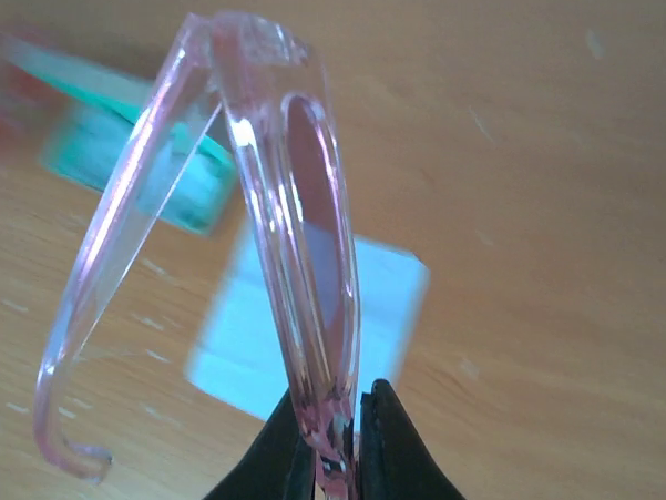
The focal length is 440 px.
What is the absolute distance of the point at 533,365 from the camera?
10.83 inches

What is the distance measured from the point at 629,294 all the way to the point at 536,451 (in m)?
0.12

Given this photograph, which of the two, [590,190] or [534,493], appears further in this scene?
[590,190]

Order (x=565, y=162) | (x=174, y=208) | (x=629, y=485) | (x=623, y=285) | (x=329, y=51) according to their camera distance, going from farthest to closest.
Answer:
1. (x=329, y=51)
2. (x=174, y=208)
3. (x=565, y=162)
4. (x=623, y=285)
5. (x=629, y=485)

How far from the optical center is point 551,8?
339 mm

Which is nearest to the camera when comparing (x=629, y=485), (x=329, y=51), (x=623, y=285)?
(x=629, y=485)

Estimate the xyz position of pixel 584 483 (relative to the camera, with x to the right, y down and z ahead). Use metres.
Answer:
(0.148, 0.138, 0.253)

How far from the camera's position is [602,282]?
0.28 meters

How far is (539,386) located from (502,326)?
4.2 cm

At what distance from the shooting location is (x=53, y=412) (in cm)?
32.6

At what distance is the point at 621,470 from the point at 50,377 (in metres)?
0.40

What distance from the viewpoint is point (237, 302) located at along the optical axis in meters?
0.32

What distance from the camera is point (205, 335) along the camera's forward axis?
0.32m

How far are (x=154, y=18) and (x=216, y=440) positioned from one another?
0.39 metres

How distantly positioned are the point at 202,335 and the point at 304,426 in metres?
0.27

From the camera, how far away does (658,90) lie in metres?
0.31

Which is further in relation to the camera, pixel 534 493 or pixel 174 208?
pixel 174 208

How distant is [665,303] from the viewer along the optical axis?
0.27 metres

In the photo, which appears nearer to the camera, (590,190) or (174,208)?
(590,190)

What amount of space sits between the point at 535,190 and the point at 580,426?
0.510 feet

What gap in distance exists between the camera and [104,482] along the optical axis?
30.6cm

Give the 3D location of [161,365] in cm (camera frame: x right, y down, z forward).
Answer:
(-12.8, 8.6, 32.1)

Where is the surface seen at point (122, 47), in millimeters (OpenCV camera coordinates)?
(-202, -195, 412)
